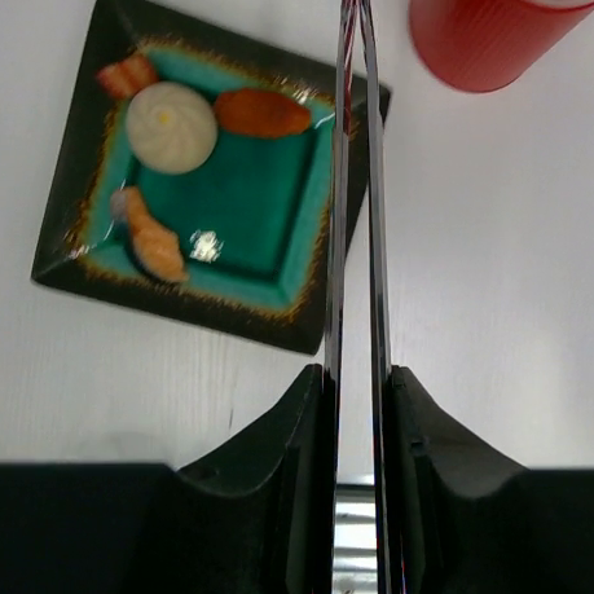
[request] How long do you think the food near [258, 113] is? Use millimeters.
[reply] 66 mm
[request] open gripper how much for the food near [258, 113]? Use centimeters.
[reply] 3 cm
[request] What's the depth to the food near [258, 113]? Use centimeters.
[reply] 35 cm
